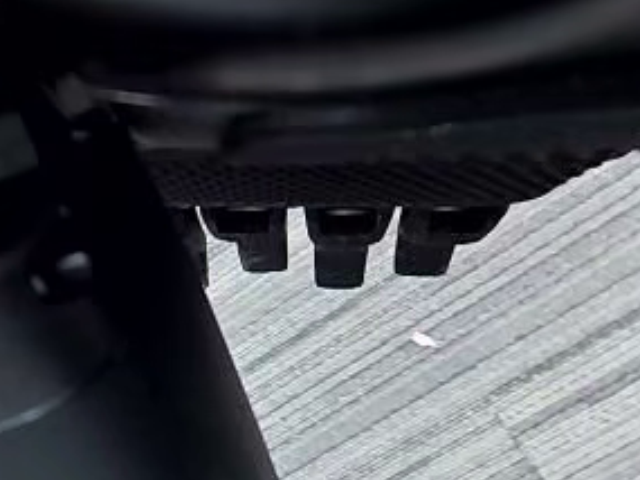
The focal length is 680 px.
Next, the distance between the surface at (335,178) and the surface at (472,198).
1.8 cm
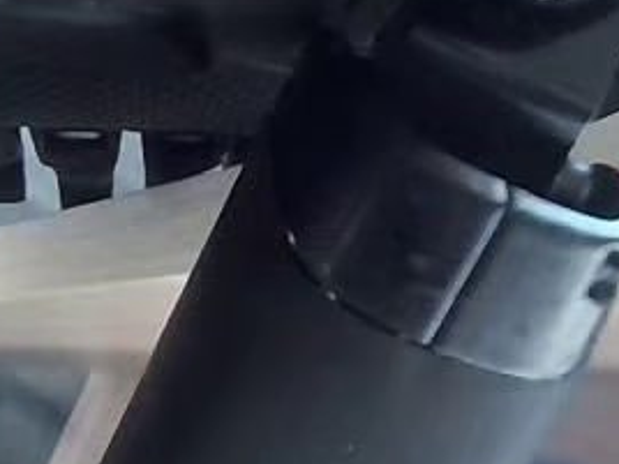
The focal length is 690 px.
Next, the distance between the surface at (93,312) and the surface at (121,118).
8.7 cm
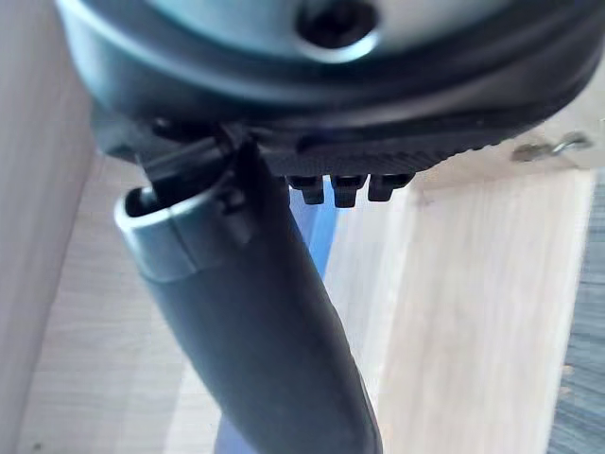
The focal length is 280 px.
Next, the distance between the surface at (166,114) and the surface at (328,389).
6.4 cm
